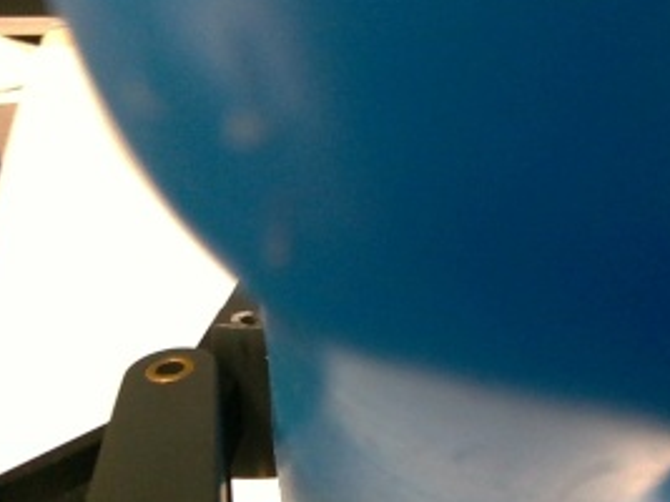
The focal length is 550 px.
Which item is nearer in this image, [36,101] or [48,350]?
[48,350]

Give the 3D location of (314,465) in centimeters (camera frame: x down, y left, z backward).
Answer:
(3.0, 0.3, -7.6)

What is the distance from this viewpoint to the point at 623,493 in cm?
6.2

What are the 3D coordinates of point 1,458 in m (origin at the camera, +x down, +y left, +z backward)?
(0.089, 0.142, -0.246)

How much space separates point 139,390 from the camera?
7.4 centimetres

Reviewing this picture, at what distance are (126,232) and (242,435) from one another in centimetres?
28.8

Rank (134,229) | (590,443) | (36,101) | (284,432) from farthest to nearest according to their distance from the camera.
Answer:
1. (36,101)
2. (134,229)
3. (284,432)
4. (590,443)

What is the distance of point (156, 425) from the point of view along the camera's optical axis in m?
0.067

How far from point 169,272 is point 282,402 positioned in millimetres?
263

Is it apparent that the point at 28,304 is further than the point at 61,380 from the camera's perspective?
Yes

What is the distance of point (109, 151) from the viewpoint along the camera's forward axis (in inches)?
15.99

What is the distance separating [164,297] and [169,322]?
18 millimetres

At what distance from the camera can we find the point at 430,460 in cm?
6.2

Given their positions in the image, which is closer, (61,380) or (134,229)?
(61,380)

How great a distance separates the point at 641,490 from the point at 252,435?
0.178 ft

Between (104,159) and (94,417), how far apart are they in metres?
0.205

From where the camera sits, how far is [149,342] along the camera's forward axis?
0.289 meters

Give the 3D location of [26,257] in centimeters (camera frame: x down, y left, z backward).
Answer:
(0.4, 17.8, -33.1)

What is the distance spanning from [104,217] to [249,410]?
0.999ft

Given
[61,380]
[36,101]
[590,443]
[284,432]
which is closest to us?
[590,443]

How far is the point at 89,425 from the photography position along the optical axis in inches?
10.12

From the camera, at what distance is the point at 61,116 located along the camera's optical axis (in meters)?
0.439

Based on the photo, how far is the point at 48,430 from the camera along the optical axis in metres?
0.255
